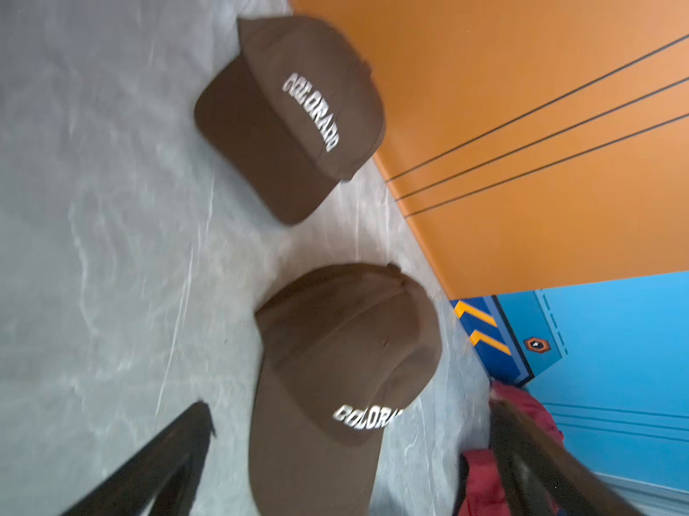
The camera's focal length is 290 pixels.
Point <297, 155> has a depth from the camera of 0.311 metres.
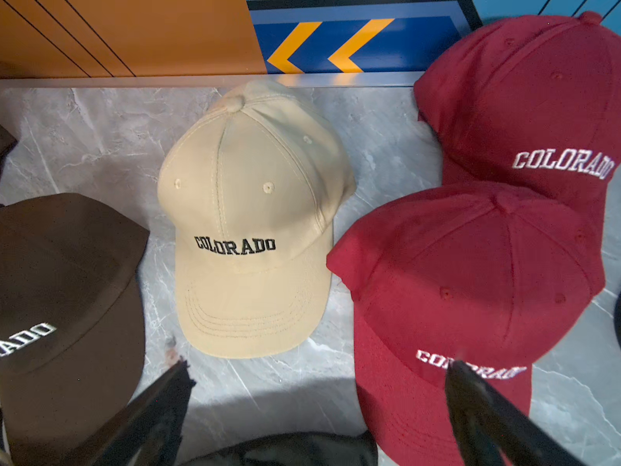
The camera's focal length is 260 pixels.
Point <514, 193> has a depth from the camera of 0.180 metres.
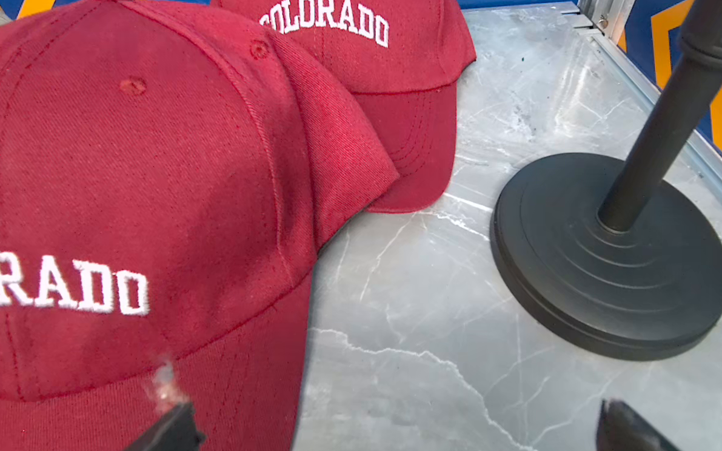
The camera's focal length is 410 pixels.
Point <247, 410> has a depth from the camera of 0.162 metres.
